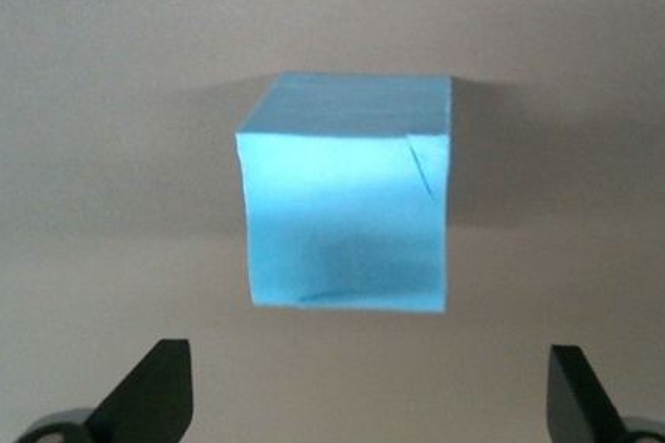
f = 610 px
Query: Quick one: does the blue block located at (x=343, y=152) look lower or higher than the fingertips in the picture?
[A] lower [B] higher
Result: [B] higher
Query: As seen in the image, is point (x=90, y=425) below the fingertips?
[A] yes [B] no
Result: [A] yes
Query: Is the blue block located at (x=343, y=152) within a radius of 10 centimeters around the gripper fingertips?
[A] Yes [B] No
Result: [A] Yes
